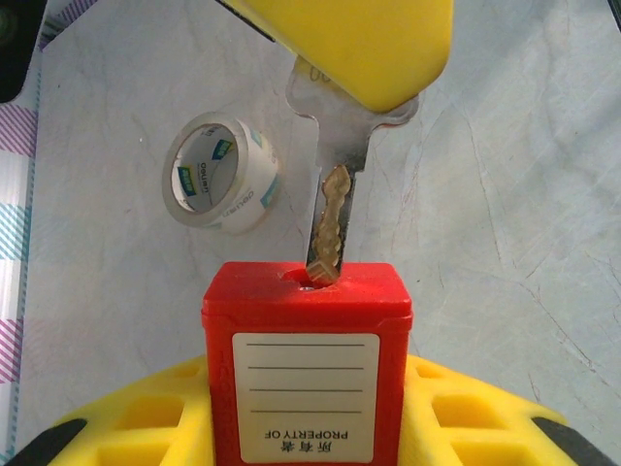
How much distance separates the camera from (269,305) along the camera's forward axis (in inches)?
2.62

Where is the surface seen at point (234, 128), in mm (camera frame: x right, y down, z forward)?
(-58, -86, 311)

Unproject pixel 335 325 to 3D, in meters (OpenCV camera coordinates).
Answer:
(0.005, 0.016, 0.067)

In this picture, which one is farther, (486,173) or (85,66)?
(85,66)

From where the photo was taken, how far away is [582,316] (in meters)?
0.212

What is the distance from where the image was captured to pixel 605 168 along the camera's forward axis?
0.715ft

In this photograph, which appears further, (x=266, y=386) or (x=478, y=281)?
(x=478, y=281)

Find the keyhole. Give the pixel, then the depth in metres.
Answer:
[311,284], 0.075 metres

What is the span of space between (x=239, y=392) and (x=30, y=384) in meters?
0.580

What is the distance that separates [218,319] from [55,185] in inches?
23.78

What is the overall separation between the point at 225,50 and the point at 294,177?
0.182m

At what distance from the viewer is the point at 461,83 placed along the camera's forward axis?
0.884 ft

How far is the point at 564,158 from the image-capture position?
0.229 metres

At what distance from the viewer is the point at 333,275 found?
0.073 meters

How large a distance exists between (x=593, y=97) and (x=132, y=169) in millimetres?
447

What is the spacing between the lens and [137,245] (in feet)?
1.408

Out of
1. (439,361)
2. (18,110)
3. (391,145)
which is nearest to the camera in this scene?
(439,361)

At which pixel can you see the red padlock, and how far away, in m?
[307,379], 0.071 m

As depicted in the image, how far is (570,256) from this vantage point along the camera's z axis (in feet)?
0.721
